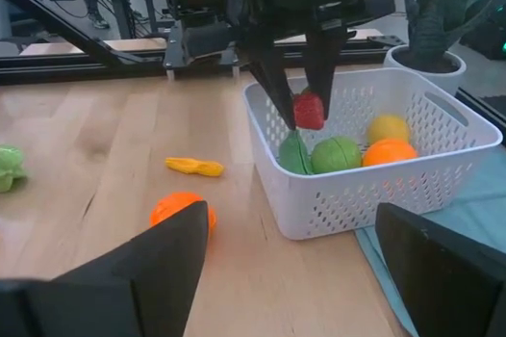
how far ahead along the gripper direction is the yellow lemon at (390, 127)
(Unit: centimeters) Answer: About 23.8 cm.
how far ahead along the gripper direction is the strawberry at (308, 102)
(Unit: centimeters) Answer: About 17.8 cm.
how far ahead along the gripper direction is the white basket at (323, 204)
(Unit: centimeters) Answer: About 11.9 cm.
